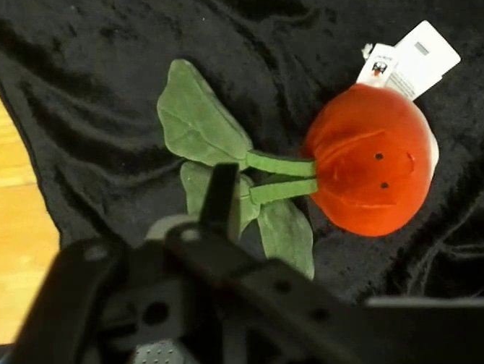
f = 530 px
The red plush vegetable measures 7.1 centimetres across.
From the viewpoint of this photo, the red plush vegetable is 27.2 centimetres away.
